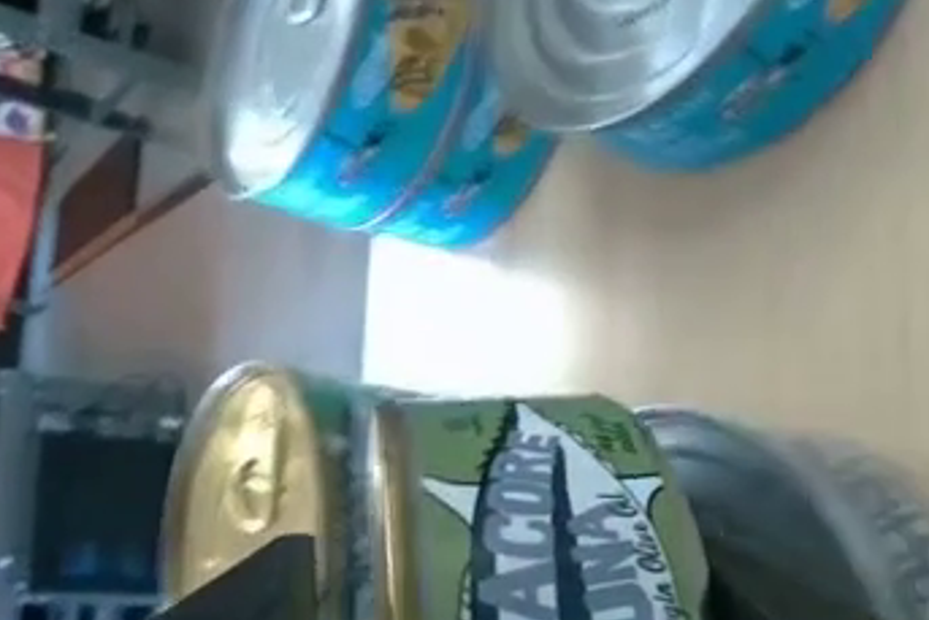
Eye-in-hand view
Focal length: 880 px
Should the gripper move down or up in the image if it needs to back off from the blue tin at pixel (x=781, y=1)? Down.
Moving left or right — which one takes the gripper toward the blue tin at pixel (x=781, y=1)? Right.
